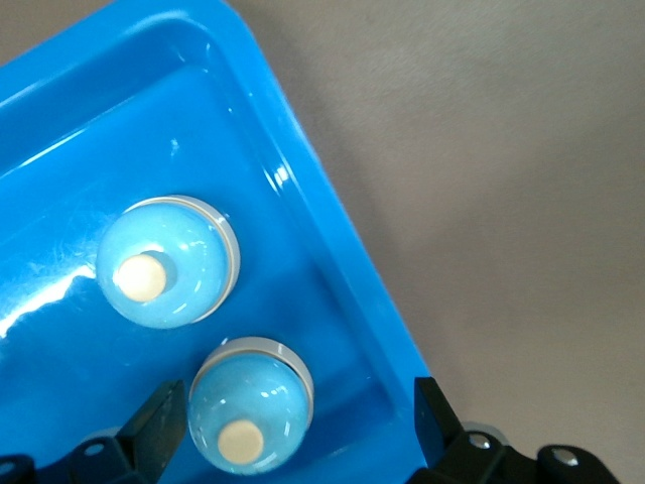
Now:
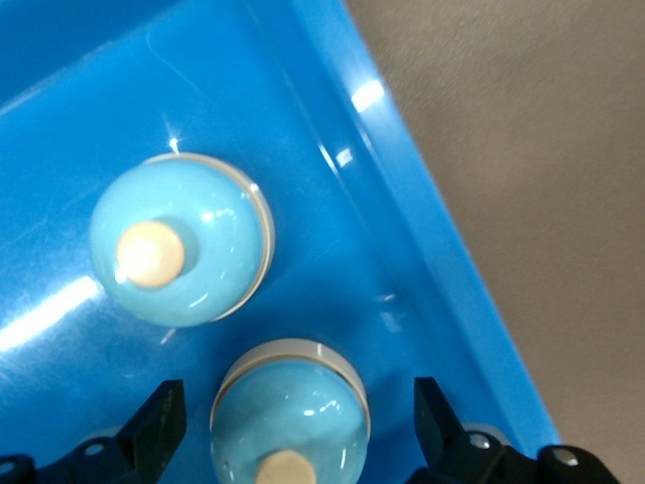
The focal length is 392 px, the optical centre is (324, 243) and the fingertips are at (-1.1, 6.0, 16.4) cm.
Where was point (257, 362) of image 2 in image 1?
[227, 354]
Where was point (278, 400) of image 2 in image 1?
[239, 383]
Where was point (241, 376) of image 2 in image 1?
[214, 365]
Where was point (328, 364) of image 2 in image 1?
[281, 358]
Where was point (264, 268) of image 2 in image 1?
[231, 281]
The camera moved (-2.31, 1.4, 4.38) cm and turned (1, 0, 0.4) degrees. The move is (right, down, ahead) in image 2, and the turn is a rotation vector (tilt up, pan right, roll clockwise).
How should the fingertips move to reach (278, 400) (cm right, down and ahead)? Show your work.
Same point in image 1: (239, 383)
Lens distortion: small
With the camera's turn undone = (239, 383) rotated by (-1, 0, -0.4) degrees = (239, 391)
Disparity in x = 239 - 278 = -39 px
Pixels from centre = 239 - 324 = -85 px
Depth = (focal length * move right - pixels from centre * move ahead) / disparity = (392 * (-2.31) - (-85) * 4.38) / (-39) = (-905.52 - (-372.3)) / (-39) = -533.22 / (-39) = 13.7 cm
Right of the camera = (x - centre x) * depth / focal length = (278 - 324) * 13.7 / 392 = -1.6 cm
Down from the camera = (y - centre y) * depth / focal length = (400 - 243) * 13.7 / 392 = 5.5 cm
Offset = (right, down, depth) - fingertips = (-1.6, 5.5, 13.7) - (-1.1, 6.0, 16.4) = (-0.5, -0.5, -2.7) cm
Would the fingertips close on that exact spot? maybe
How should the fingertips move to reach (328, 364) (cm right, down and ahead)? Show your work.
Same point in image 1: (281, 358)
Lens distortion: small
With the camera's turn undone = (281, 358) rotated by (-1, 0, -0.4) degrees = (282, 366)
Disparity in x = 282 - 328 = -46 px
Pixels from centre = 282 - 324 = -42 px
Depth = (focal length * move right - pixels from centre * move ahead) / disparity = (392 * (-2.31) - (-42) * 4.38) / (-46) = (-905.52 - (-183.96)) / (-46) = -721.56 / (-46) = 15.7 cm
Right of the camera = (x - centre x) * depth / focal length = (328 - 324) * 15.7 / 392 = 0.2 cm
Down from the camera = (y - centre y) * depth / focal length = (364 - 243) * 15.7 / 392 = 4.8 cm
Offset = (right, down, depth) - fingertips = (0.2, 4.8, 15.7) - (-1.1, 6.0, 16.4) = (1.3, -1.2, -0.7) cm
Would the fingertips close on that exact spot? maybe
